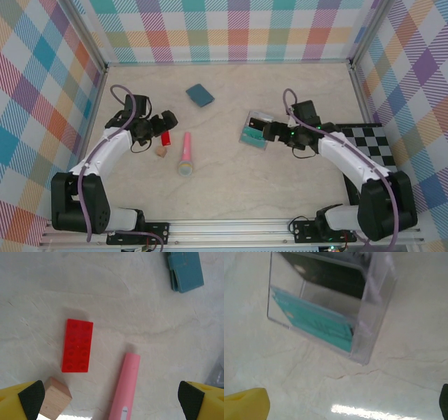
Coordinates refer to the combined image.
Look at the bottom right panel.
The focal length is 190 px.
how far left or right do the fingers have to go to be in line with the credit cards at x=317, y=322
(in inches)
Close to 1.3 in left.
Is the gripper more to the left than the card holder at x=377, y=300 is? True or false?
true
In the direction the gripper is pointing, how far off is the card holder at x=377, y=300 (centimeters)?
That'd be 9.2 cm.
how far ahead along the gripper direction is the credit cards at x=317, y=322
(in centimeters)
Approx. 8.6 cm.
